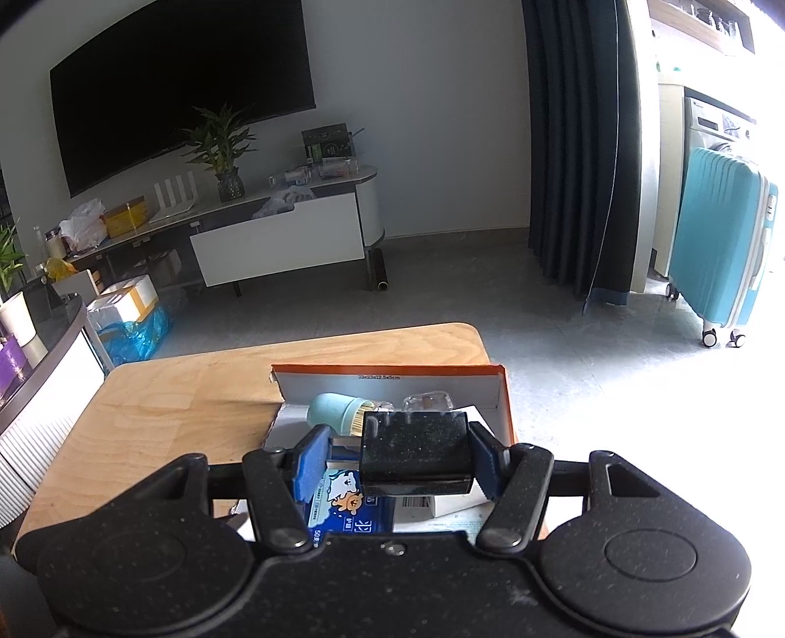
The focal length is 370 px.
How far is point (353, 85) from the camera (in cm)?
120.1
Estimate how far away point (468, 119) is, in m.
1.302
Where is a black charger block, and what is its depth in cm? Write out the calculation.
Pixel: (412, 453)
Opposite edges: (360, 453), (470, 453)
Apparent size = 470 - 360 = 110 px
Actual size: about 3.6 cm
Depth = focal length * actual size / apparent size = 370 * 3.6 / 110 = 12.1 cm
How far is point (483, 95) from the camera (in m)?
1.234
